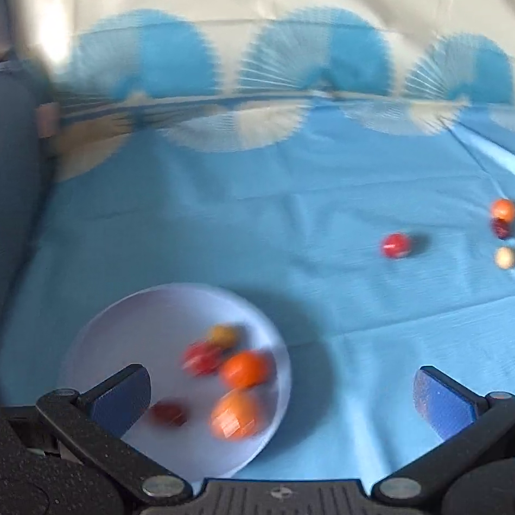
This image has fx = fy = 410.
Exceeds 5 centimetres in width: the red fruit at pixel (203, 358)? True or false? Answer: false
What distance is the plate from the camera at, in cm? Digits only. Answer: 36.7
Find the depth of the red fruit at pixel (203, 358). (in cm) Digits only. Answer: 33.4
